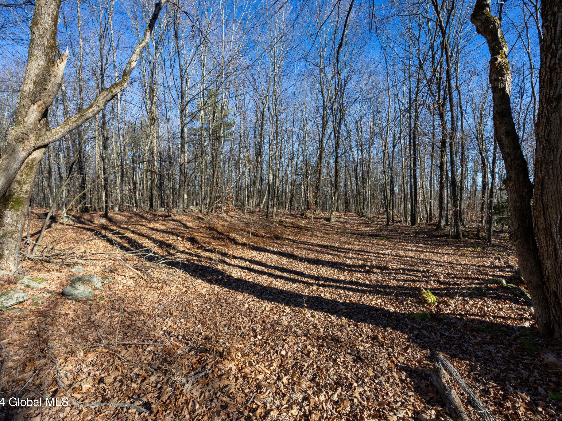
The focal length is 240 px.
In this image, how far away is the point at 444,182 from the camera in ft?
38.9

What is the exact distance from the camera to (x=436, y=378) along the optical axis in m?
2.68

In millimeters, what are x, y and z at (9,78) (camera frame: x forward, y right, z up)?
(9766, -10575, 5152)

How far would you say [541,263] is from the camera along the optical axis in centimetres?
303

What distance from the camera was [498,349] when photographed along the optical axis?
3128mm

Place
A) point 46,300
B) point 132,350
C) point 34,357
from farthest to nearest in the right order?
point 46,300
point 132,350
point 34,357

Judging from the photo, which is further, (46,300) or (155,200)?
(155,200)

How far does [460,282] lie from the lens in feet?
17.7

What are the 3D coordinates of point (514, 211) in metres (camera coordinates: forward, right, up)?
(3.16, 3.08, -0.01)

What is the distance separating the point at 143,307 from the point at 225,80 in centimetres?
1233

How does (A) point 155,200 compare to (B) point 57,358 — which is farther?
(A) point 155,200

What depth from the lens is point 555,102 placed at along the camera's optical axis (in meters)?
2.73

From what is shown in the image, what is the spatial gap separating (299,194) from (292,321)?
37.9m

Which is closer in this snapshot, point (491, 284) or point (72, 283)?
point (72, 283)

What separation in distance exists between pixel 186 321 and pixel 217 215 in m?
11.4

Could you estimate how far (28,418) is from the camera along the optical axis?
199 centimetres

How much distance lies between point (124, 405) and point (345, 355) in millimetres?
2493

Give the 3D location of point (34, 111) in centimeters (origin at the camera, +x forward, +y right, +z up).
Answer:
(382, -376, 151)

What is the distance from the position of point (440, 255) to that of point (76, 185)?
94.4 ft

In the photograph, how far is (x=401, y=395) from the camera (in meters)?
2.56

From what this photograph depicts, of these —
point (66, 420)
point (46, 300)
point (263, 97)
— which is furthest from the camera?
point (263, 97)

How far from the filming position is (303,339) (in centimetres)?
365

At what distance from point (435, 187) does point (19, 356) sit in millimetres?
41851
